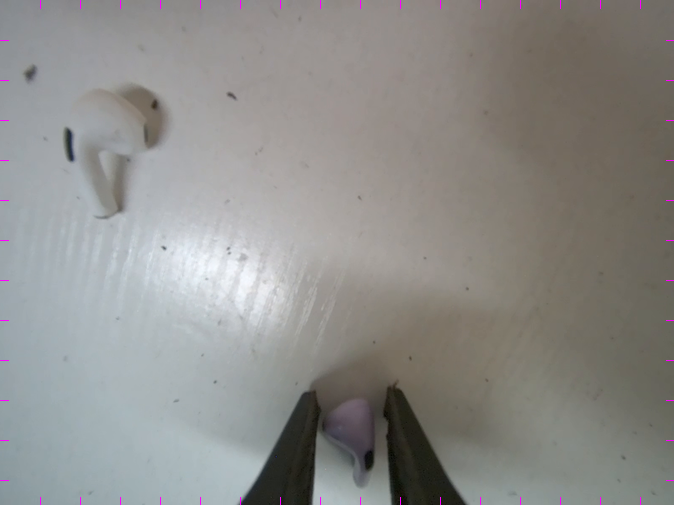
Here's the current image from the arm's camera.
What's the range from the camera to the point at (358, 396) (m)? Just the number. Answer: 0.098
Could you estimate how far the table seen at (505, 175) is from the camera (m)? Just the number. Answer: 0.080
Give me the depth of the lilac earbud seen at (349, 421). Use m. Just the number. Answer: 0.088
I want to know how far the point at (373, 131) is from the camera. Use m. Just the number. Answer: 0.079
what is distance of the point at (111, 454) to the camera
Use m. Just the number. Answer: 0.105
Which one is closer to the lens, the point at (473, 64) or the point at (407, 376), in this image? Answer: point at (473, 64)
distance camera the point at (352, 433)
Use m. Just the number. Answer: 0.087
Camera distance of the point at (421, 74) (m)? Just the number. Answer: 0.076
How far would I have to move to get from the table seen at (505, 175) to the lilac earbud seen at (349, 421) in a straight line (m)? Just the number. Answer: 0.084
